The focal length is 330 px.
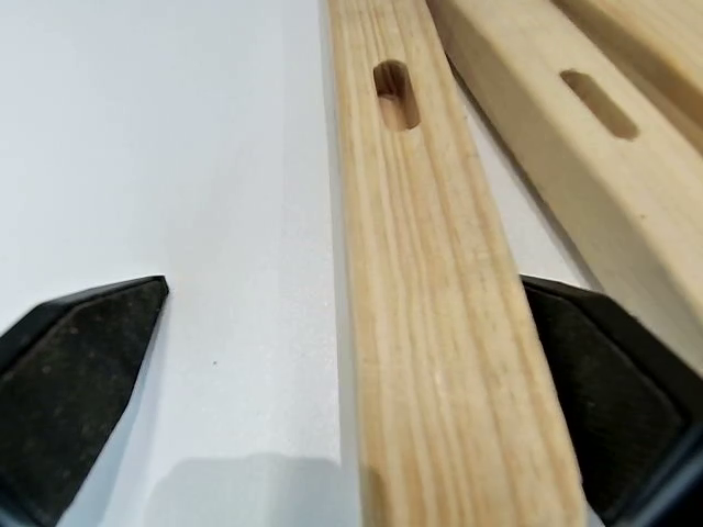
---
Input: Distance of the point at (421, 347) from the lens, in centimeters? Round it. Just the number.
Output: 6
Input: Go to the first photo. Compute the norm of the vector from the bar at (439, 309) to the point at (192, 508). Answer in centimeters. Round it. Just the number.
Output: 8
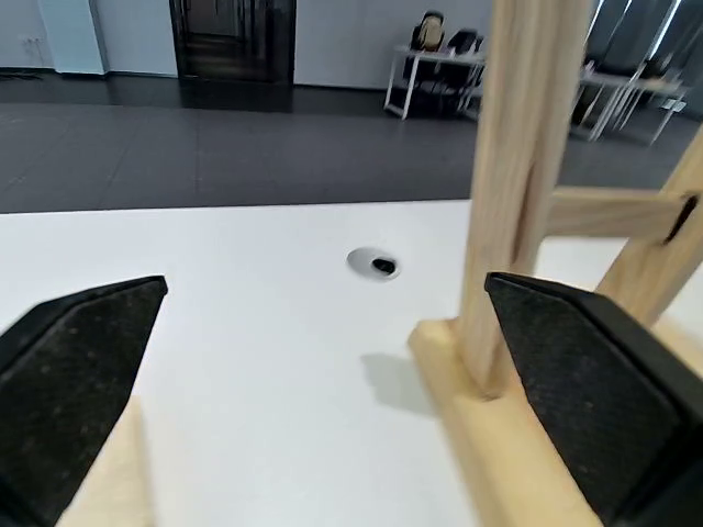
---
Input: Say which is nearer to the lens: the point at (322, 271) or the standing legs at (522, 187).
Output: standing legs at (522, 187)
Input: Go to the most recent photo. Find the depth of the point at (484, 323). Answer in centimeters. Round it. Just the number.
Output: 20
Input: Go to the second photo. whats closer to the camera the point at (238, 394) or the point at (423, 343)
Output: point at (238, 394)
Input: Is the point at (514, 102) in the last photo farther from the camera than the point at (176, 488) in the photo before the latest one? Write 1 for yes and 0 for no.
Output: 1
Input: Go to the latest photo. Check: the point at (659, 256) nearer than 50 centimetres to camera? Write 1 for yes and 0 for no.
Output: 1
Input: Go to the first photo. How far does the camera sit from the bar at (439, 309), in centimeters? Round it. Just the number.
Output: 6
